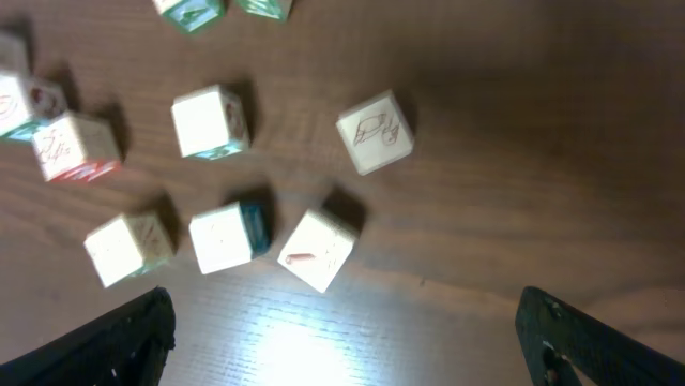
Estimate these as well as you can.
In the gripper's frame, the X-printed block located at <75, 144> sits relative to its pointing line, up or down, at 1.3 cm up.
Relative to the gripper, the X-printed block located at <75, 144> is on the left.
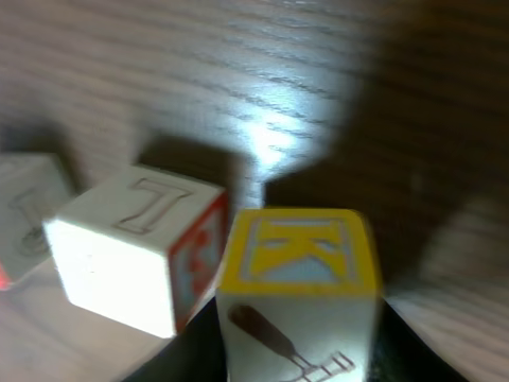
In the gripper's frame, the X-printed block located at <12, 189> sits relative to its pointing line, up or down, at 3.0 cm up.
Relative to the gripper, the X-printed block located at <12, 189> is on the left.
